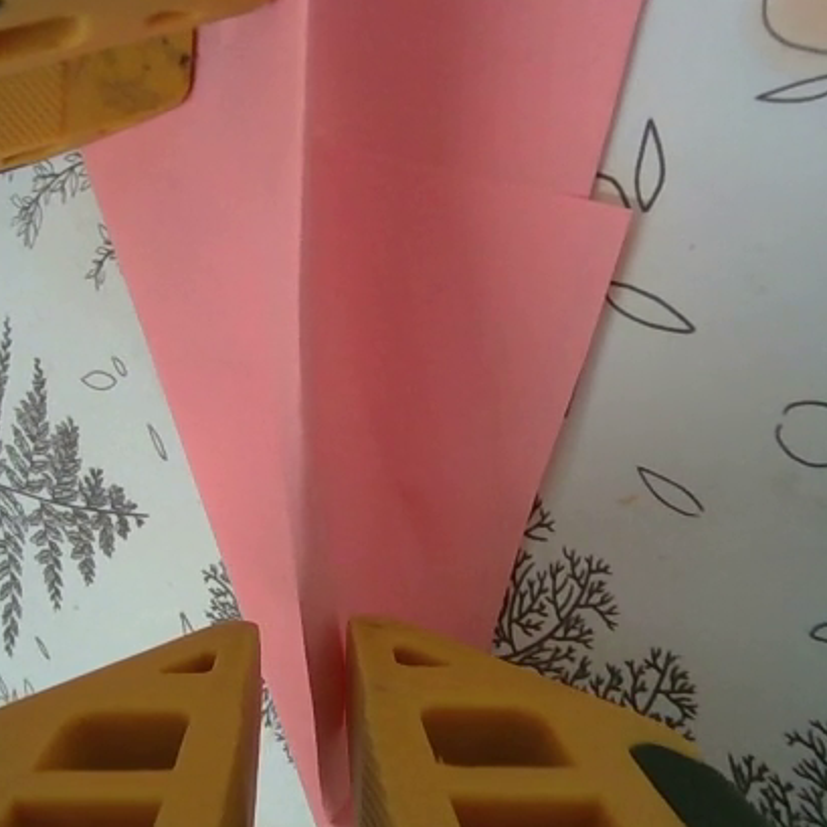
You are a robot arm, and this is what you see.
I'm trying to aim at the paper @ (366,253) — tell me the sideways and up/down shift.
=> 0.8 cm right / 3.9 cm up
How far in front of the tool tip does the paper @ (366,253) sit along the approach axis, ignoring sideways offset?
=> 3.2 cm
